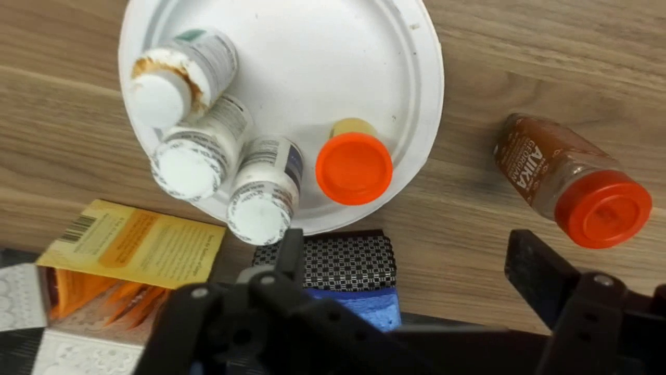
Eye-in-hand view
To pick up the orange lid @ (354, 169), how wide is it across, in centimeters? Something like 5.1 centimeters.
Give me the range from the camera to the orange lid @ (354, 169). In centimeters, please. Around 24.9 centimeters.
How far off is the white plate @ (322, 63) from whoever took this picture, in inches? Somewhere near 10.5 inches.
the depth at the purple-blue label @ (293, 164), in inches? It's roughly 10.6 inches from the lens.
